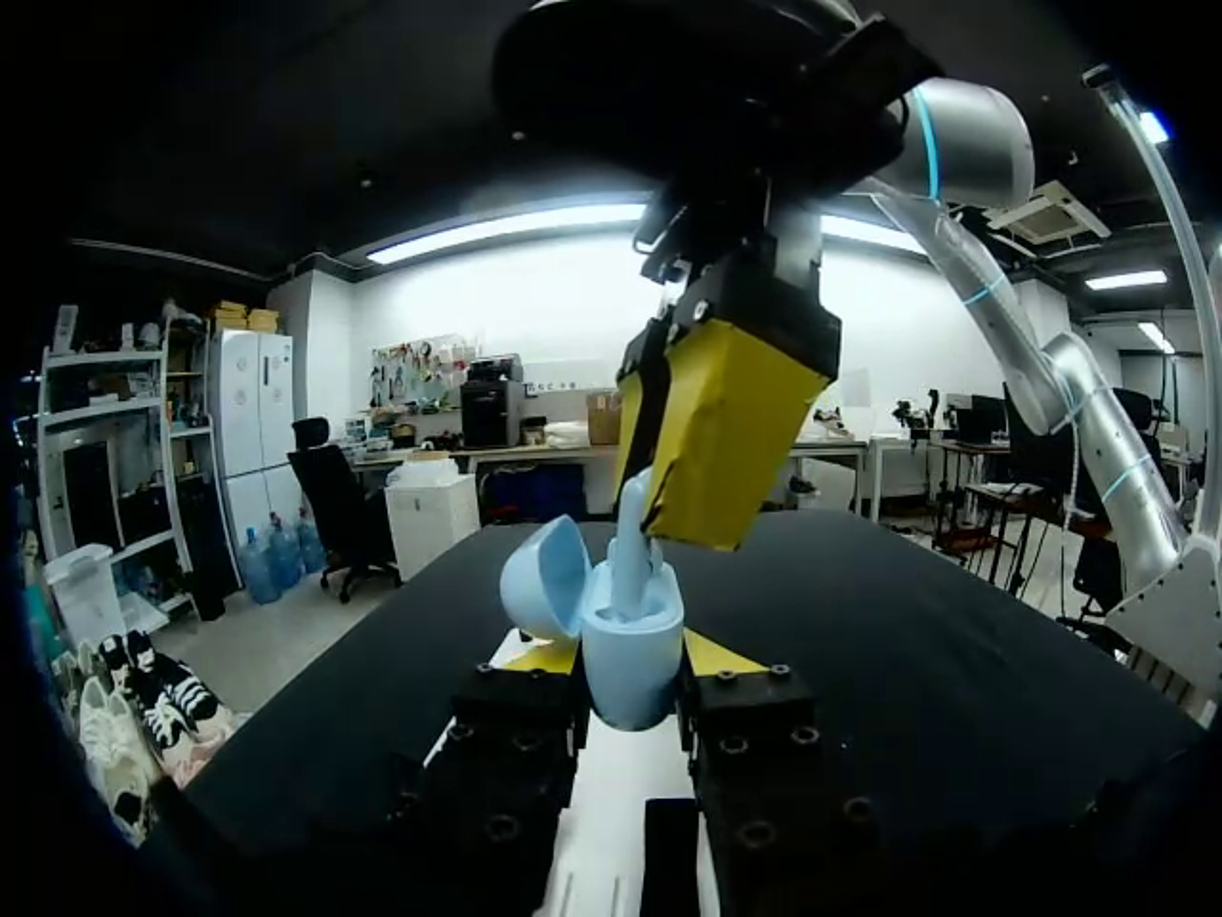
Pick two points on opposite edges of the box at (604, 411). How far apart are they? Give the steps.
True span ≈ 32.3 cm
Edge pixels: (604, 392), (604, 444)
Span in the image = 444 - 392 = 52 px
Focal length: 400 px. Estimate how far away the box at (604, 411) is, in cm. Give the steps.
Depth = focal length × true span / span in the image = 400 × 32.3 / 52 = 248.5 cm
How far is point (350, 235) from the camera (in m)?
2.381
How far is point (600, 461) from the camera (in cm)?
308.6
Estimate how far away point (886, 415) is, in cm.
289.1
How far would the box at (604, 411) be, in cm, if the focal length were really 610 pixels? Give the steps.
Depth = focal length × true span / span in the image = 610 × 32.3 / 52 = 378.9 cm
